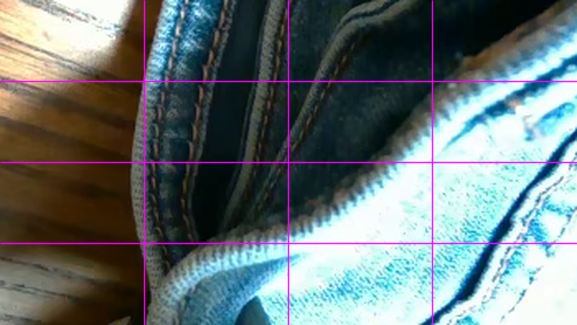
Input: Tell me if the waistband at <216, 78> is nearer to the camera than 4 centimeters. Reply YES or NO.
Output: NO.
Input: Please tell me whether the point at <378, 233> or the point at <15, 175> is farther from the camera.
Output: The point at <378, 233>.
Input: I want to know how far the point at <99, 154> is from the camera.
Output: 8.8 centimeters.
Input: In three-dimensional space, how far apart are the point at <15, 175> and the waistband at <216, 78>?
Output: 3.7 centimeters.
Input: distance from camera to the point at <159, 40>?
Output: 8.2 centimeters.
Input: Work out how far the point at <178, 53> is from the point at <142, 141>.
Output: 1.6 centimeters.
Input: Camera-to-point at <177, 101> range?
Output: 8.7 centimeters.
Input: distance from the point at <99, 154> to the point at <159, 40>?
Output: 2.2 centimeters.
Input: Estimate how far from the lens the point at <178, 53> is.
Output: 8.4 centimeters.
